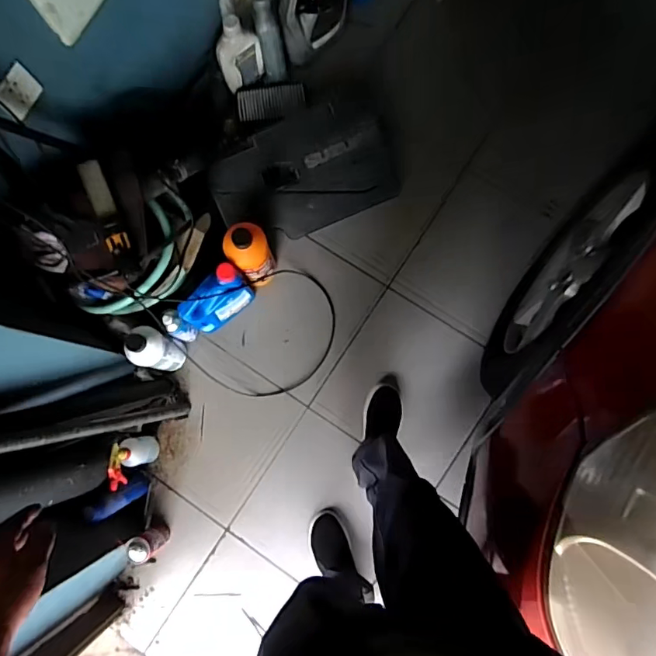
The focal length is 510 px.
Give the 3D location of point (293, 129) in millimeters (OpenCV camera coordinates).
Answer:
(-97, -505, 1338)

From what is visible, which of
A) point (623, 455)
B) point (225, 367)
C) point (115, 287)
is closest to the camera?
point (623, 455)

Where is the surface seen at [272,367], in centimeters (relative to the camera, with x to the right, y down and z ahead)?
(-16.2, 11.8, 140.5)

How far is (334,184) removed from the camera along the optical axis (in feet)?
4.47

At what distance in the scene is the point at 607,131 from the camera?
211.2cm

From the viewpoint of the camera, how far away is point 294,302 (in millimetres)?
1406

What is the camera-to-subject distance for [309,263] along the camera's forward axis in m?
1.40

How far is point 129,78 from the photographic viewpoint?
117.0 cm

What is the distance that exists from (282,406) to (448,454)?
463 mm

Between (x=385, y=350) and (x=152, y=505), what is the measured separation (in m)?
0.77

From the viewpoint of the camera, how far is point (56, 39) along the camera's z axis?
38.97 inches

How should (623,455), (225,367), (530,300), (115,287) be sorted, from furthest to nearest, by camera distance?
(225,367), (530,300), (115,287), (623,455)

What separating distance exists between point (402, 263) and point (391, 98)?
1.370 feet

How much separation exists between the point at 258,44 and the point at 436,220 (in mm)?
672

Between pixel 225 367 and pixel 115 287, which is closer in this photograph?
pixel 115 287

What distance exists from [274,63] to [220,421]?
0.99 m

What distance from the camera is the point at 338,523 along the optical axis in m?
1.32

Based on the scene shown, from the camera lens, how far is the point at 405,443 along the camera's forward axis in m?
1.37

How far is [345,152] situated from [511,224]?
467 millimetres

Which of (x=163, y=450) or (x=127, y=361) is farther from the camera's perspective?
(x=163, y=450)

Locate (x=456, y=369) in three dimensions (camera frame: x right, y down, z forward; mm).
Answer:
(332, 116, 1359)

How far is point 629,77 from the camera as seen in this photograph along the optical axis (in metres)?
2.03

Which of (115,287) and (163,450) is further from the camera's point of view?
(163,450)
